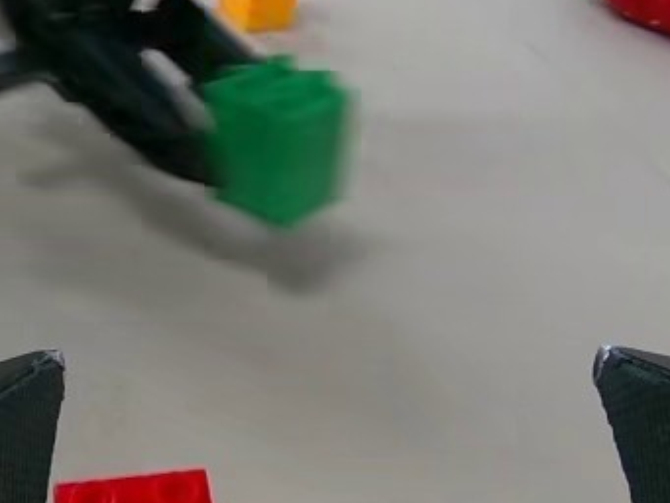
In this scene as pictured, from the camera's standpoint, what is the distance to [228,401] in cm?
20.9

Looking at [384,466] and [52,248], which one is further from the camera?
[52,248]

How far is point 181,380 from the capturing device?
21.2cm

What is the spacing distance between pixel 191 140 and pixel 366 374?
0.293ft

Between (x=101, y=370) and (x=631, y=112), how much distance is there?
0.305 metres

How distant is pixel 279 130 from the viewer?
22.1 cm

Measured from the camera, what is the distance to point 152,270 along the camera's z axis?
0.805 ft

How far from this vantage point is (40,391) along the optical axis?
8.8cm

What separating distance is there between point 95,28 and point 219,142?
0.184 ft

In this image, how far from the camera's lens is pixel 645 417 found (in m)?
0.094

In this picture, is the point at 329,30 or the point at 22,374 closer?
the point at 22,374

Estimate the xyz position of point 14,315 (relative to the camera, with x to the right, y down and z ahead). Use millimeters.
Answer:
(-94, 19, 220)

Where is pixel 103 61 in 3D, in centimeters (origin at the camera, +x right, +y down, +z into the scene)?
(-7.3, -5.9, 24.0)

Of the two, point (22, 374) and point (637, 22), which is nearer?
point (22, 374)

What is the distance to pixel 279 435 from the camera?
0.203 m

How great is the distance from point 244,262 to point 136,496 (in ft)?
0.392

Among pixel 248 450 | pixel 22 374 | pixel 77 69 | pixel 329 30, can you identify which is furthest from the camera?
pixel 329 30

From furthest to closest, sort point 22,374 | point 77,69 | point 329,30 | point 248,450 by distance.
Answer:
1. point 329,30
2. point 77,69
3. point 248,450
4. point 22,374

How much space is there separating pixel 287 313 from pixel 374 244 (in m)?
0.051

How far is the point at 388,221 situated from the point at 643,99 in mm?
202

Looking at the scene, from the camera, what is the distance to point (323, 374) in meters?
0.223

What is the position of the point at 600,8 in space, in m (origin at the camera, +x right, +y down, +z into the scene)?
(0.169, -0.155, 0.525)

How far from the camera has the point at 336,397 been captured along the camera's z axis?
0.217 m
